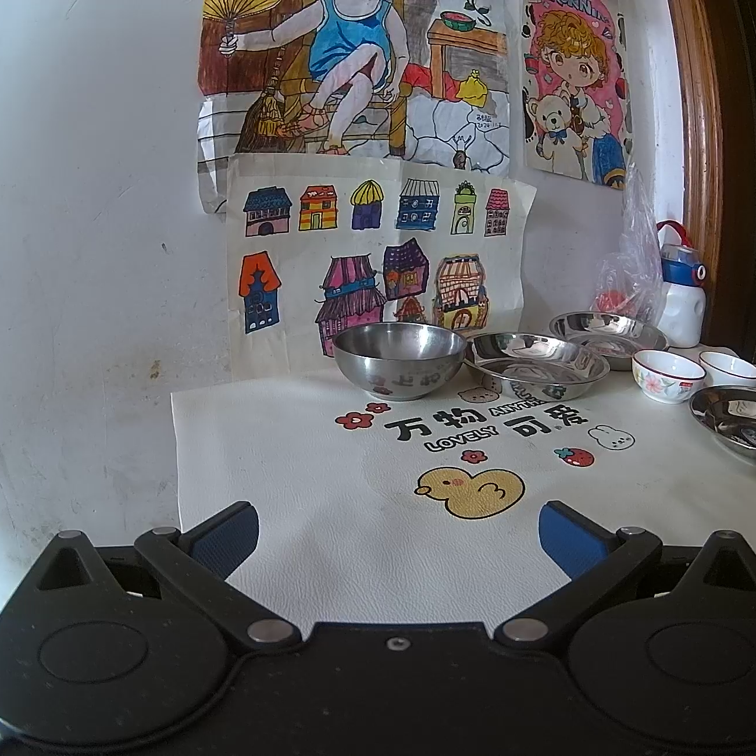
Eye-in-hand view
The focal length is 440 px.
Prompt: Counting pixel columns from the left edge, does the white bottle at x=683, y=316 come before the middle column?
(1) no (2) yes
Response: 1

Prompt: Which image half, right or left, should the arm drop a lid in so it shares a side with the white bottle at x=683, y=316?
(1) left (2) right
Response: 2

